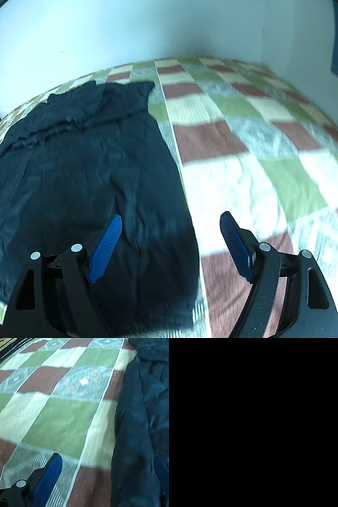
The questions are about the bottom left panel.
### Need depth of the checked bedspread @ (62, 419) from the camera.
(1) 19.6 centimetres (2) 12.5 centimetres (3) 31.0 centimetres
1

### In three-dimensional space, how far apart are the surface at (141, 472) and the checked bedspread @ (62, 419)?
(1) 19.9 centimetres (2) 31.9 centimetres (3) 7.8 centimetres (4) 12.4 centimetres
4

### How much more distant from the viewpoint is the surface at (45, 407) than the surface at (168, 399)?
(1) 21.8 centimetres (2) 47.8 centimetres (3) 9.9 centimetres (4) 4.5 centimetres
4

